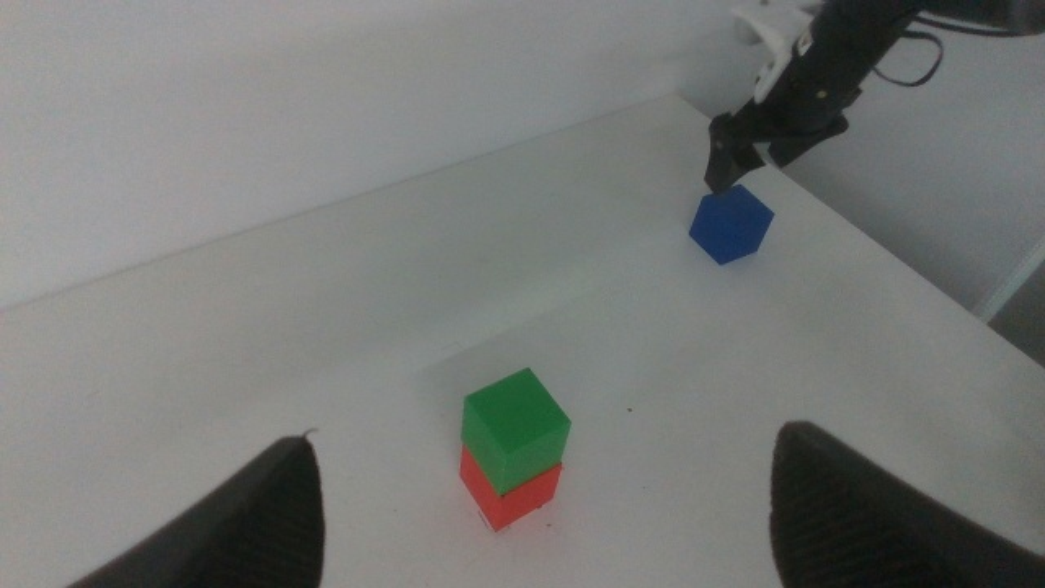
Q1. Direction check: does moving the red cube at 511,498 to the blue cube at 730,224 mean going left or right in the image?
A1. right

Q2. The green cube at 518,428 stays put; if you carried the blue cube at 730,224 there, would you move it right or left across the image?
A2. left

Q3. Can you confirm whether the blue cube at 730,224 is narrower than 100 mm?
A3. yes

